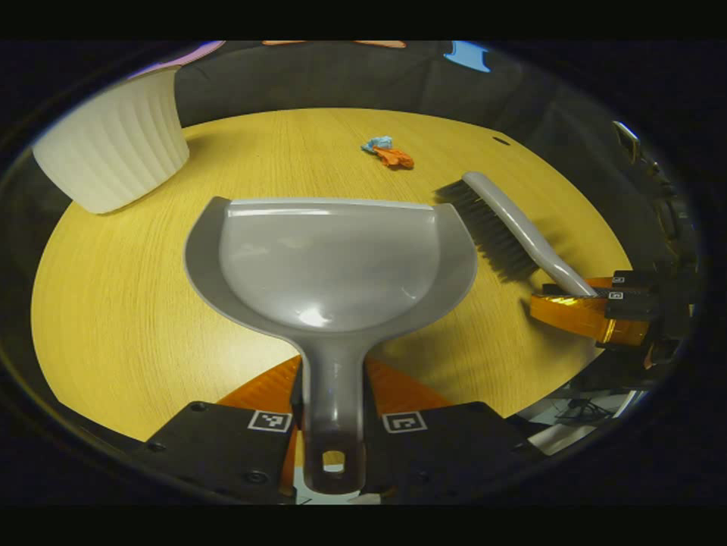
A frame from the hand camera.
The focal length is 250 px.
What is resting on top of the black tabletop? The tabletop is actually yellowish, wood-toned.
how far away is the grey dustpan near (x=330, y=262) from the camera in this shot 7.2 in
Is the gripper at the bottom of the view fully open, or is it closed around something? It is closed around the handle of an object.
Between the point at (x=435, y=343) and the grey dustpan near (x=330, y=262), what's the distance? 4.2 in
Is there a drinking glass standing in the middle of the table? No, there is not.
